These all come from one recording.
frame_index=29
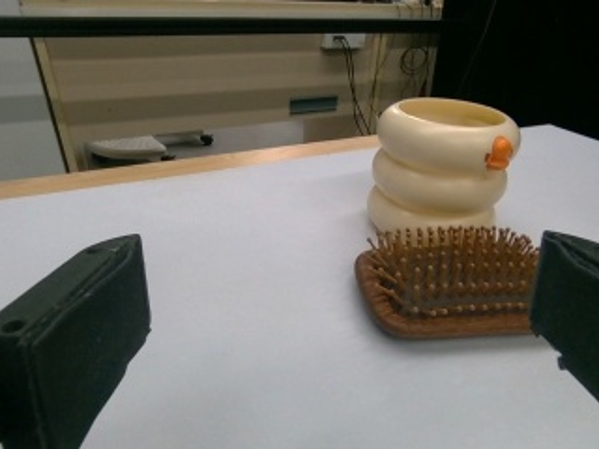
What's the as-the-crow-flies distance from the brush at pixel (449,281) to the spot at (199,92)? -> Roughly 1.33 m in a straight line.
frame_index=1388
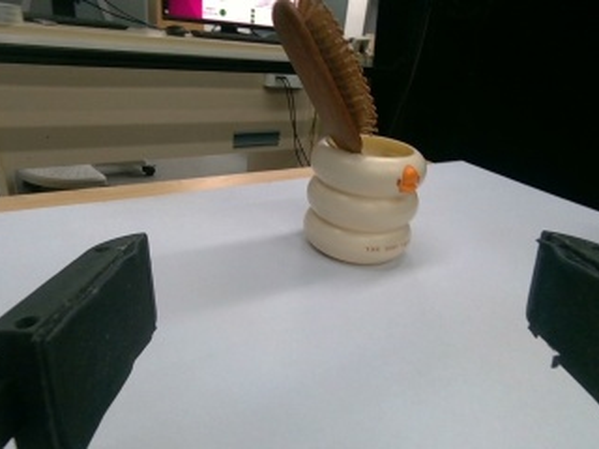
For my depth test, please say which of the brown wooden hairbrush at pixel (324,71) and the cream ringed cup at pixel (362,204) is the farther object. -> Looks like the cream ringed cup.
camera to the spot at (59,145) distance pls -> Maybe 1.31 m.
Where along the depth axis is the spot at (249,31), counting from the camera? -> It's about 1.77 m away.
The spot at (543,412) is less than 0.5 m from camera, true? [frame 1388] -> Yes
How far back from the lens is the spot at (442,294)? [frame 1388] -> The depth is 0.34 m.
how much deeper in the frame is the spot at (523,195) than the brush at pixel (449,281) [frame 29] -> The spot at (523,195) is farther by 0.17 m.
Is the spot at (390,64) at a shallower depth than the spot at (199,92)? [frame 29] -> No
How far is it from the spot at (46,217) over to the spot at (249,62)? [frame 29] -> Estimated: 1.21 m.
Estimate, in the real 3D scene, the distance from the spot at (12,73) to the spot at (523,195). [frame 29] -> Best guess: 1.33 m.
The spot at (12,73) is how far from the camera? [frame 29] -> Depth: 1.13 m.
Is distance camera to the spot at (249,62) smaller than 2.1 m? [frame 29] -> Yes
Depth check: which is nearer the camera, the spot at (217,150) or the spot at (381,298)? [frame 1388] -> The spot at (381,298), by the look of it.
